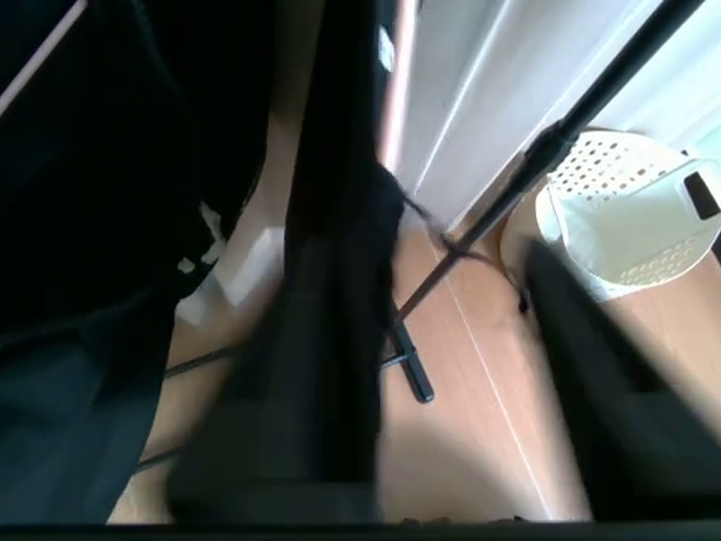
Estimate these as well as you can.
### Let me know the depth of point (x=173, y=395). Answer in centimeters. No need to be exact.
About 109cm.

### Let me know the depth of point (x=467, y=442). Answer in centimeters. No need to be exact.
About 113cm.

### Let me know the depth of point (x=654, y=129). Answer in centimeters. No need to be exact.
About 112cm.

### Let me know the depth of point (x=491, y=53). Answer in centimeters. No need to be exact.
About 59cm.

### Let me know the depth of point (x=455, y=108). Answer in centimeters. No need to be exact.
About 68cm.

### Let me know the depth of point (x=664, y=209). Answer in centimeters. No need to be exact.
About 114cm.

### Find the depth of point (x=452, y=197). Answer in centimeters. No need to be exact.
Its depth is about 106cm.

